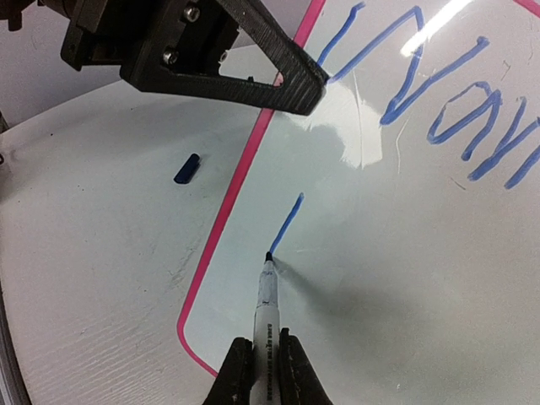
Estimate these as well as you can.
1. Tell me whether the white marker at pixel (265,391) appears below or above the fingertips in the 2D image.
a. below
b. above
a. below
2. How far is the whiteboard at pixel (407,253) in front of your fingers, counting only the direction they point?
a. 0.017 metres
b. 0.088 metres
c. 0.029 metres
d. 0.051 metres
c. 0.029 metres
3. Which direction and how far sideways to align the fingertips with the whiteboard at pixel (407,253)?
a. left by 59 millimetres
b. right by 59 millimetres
b. right by 59 millimetres
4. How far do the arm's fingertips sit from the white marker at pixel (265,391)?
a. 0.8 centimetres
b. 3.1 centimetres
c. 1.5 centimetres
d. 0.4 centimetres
b. 3.1 centimetres
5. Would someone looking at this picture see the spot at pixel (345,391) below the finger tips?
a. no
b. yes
b. yes
